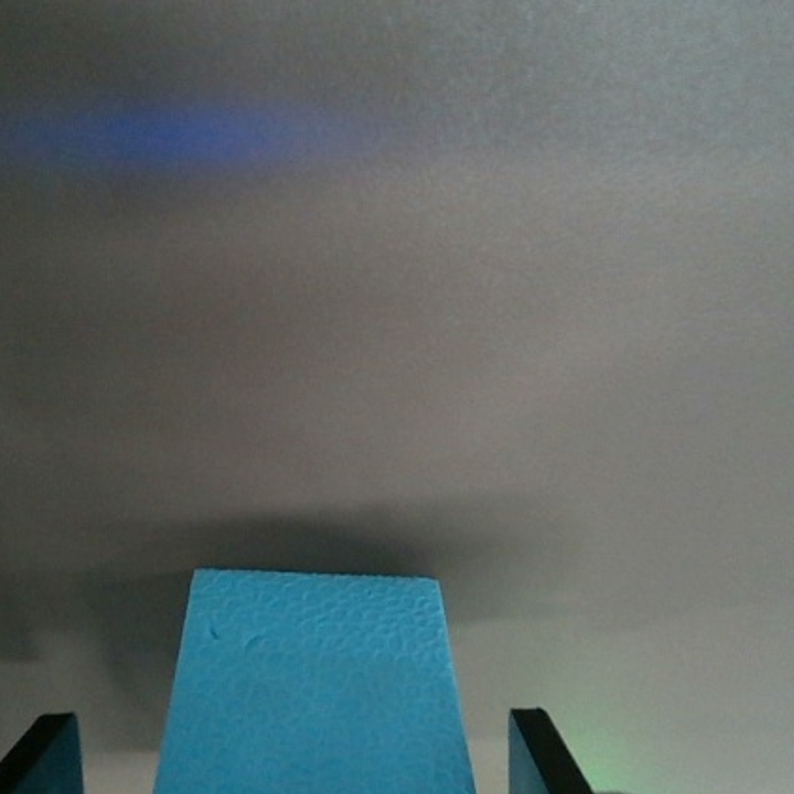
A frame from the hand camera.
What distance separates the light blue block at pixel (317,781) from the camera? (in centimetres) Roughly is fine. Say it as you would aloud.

Thirteen centimetres.

